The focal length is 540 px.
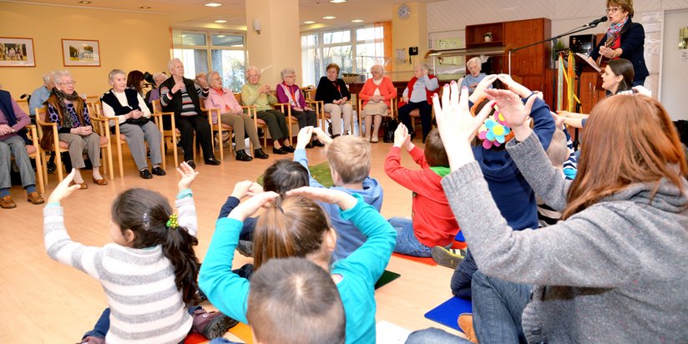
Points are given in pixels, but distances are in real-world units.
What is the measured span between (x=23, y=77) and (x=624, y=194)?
10771mm

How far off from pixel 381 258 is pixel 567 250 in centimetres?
57

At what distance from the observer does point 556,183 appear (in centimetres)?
148

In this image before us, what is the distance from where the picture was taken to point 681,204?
102 centimetres

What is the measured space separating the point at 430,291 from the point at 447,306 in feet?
0.63

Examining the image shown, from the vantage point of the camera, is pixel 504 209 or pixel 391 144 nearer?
pixel 504 209

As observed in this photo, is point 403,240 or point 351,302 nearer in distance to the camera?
point 351,302

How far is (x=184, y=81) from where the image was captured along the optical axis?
644cm

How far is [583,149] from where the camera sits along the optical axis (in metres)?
1.13

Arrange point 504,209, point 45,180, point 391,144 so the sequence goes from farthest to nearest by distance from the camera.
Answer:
point 391,144
point 45,180
point 504,209

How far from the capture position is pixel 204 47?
14.7m

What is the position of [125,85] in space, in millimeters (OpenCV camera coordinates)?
(-2409, -953, 5934)

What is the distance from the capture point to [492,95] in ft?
4.48

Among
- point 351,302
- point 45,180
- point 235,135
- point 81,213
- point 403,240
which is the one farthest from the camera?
point 235,135

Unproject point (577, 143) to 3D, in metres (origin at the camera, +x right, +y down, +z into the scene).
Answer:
(2.04, -0.25, 4.70)

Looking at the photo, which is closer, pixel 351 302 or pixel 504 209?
pixel 351 302

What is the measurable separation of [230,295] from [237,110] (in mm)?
5760

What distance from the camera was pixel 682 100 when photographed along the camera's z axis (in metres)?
8.43

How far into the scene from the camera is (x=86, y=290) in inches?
107

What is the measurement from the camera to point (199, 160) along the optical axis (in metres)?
6.73

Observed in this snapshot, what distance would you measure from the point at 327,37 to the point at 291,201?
48.9 ft

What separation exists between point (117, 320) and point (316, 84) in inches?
599

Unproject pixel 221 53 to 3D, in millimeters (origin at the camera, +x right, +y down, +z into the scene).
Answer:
(-3459, -3365, 15211)
